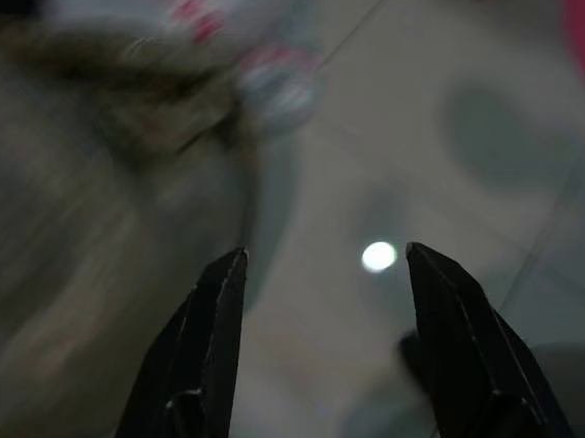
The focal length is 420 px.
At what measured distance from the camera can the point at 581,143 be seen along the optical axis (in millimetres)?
860

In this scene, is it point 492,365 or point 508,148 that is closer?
point 492,365

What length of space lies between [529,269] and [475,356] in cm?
83.7

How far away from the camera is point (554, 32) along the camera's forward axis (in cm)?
92.1

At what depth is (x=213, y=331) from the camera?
8.0cm

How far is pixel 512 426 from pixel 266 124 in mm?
825

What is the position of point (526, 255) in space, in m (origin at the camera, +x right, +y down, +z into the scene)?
(0.446, 0.069, 0.808)

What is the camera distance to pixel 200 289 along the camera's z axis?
0.303 feet

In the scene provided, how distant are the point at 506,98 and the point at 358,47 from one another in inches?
12.85

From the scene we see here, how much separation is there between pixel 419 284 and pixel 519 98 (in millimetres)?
932

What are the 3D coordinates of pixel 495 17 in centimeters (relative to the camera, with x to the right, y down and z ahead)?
(45.2, -45.0, 93.3)

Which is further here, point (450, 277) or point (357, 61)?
point (357, 61)

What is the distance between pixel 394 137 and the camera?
33.94 inches

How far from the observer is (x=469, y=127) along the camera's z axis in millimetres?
869

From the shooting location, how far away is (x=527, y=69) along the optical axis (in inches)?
35.71

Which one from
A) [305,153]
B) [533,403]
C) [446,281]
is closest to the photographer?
[533,403]

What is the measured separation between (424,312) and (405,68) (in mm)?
888

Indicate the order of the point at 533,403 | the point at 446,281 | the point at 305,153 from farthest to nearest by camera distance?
the point at 305,153 > the point at 446,281 > the point at 533,403

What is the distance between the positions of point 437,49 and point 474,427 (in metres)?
0.97

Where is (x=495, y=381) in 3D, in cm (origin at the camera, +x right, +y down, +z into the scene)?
(3.3, 2.7, 7.0)

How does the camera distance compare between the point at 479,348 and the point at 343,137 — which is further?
the point at 343,137

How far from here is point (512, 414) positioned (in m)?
0.07

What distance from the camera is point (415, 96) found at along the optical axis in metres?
0.88
